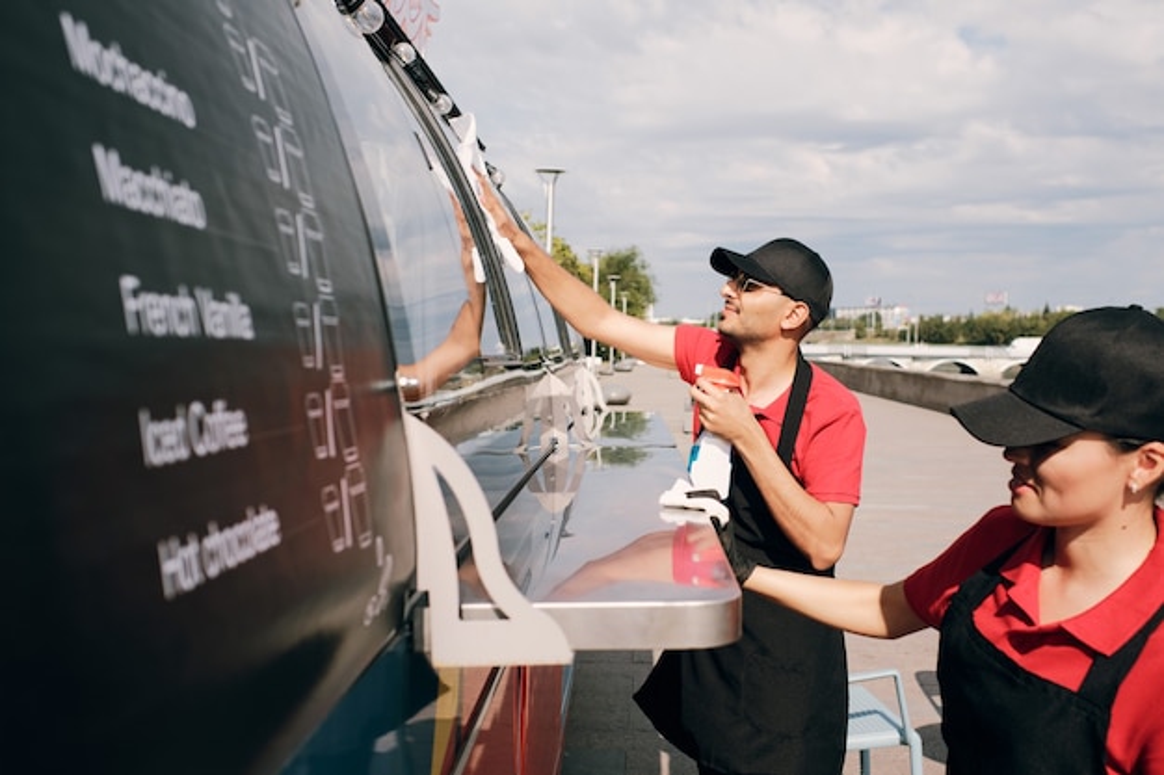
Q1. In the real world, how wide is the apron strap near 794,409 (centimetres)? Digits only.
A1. 4

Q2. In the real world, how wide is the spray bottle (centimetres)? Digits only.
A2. 7

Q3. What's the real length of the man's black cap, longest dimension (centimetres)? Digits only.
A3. 26

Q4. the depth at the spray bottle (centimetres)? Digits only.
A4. 349

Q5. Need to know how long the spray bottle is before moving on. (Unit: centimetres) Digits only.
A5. 27

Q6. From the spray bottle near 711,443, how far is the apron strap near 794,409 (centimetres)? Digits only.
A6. 19

